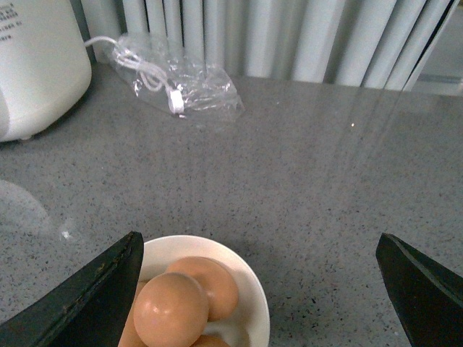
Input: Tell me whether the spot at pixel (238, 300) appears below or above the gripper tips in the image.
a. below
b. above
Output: a. below
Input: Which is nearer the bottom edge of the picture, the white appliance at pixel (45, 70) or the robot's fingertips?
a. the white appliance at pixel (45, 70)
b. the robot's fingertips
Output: b. the robot's fingertips
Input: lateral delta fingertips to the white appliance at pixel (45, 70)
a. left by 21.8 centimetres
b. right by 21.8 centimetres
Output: a. left by 21.8 centimetres
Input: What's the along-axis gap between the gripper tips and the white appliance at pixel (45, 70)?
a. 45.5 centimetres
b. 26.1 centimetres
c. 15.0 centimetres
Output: b. 26.1 centimetres
